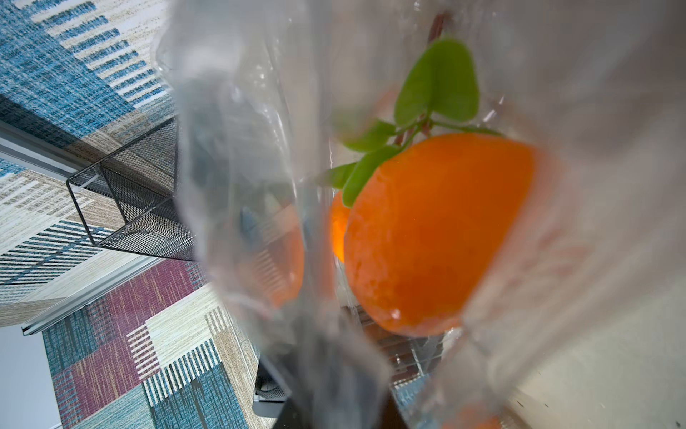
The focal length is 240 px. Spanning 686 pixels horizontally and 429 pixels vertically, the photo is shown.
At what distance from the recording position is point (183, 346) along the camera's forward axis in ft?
2.321

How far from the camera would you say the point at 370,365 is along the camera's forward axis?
65 mm

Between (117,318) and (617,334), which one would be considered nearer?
(617,334)

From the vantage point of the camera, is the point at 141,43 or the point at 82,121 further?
the point at 82,121

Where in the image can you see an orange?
(438, 230)

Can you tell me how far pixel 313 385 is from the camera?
67 mm

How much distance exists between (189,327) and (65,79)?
0.641 m

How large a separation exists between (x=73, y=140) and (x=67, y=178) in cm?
5.5

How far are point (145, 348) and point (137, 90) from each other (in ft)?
2.276

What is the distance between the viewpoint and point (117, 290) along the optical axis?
29.39 inches

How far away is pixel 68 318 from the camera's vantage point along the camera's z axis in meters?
0.725

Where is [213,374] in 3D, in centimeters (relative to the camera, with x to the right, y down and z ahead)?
(-36.3, 43.3, 68.9)

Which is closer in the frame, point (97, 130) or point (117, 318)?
point (97, 130)

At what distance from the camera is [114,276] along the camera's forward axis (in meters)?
0.726

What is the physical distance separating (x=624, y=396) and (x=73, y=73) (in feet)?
1.909

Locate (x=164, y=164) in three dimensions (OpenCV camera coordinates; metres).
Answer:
(-0.369, -0.093, 0.507)

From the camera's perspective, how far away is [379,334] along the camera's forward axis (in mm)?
229

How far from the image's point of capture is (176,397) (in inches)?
26.58
